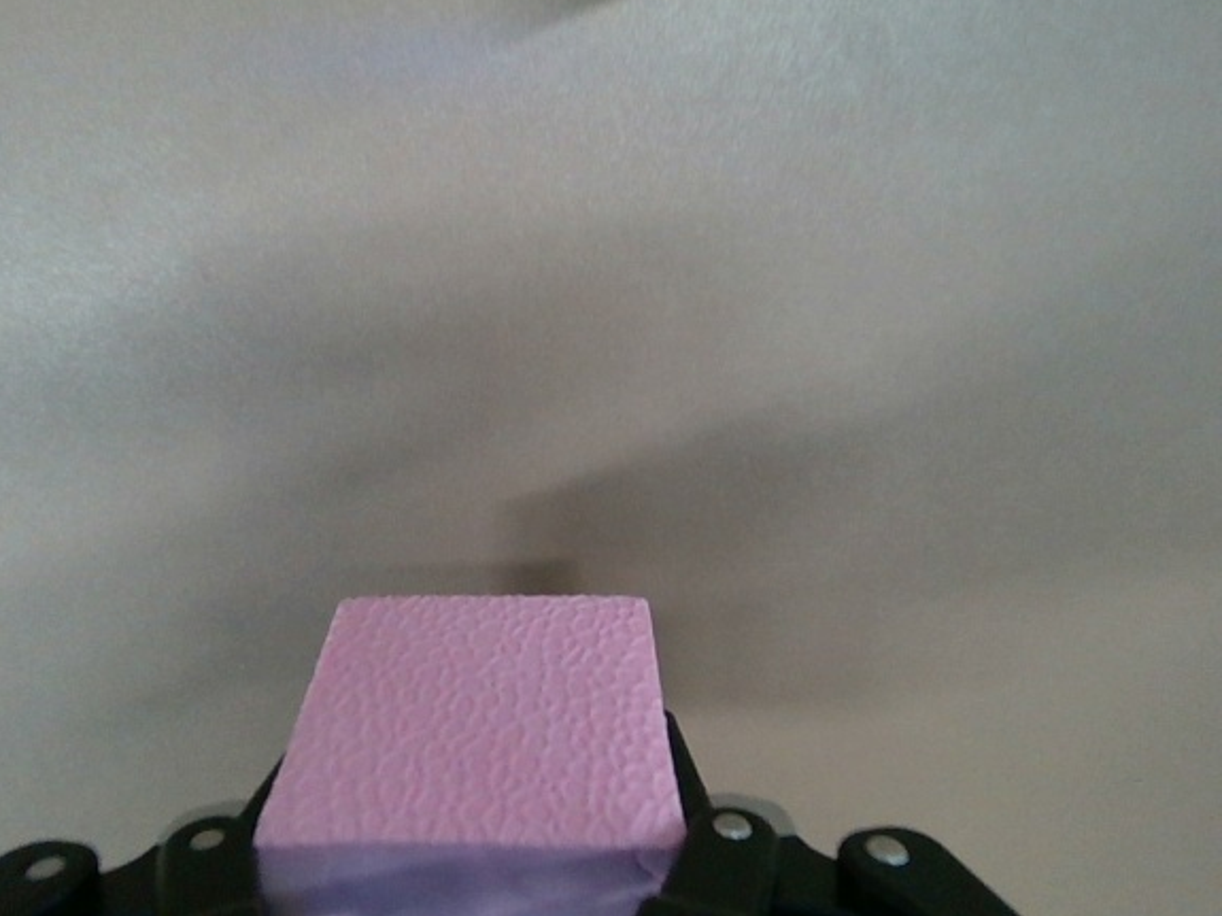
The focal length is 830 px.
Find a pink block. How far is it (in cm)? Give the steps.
Position in the image: (479, 793)
Opposite edges: (279, 774), (672, 774)
Span in the image = 672 - 279 = 393 px
Physical span ≈ 5.6 cm
Distance = focal length · physical span / span in the image = 830 · 5.6 / 393 = 11.8 cm
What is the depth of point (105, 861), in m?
0.238
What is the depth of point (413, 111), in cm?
16.9
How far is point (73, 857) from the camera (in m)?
0.107
